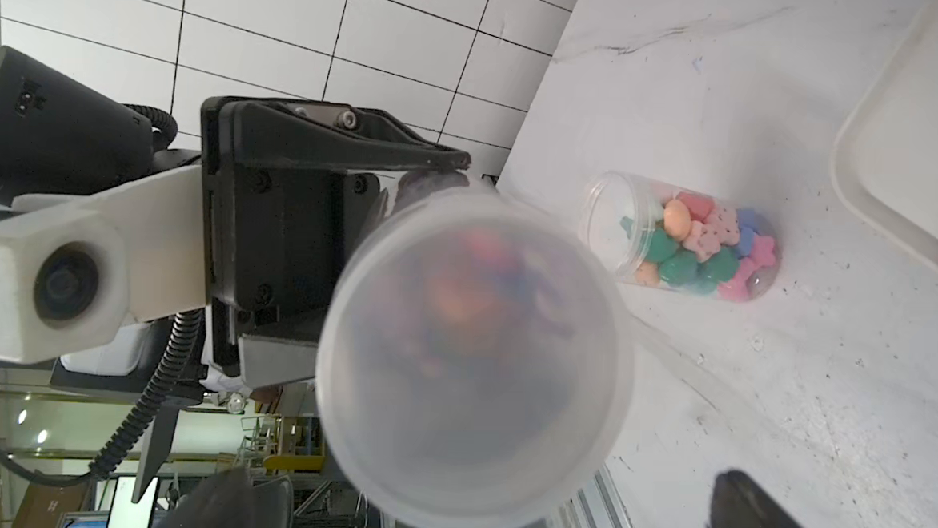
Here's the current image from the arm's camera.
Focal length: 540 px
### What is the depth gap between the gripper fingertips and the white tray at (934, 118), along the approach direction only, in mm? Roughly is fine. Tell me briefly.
Around 207 mm forward.

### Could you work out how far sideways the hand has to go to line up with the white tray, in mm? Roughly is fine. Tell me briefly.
237 mm to the right, roughly.

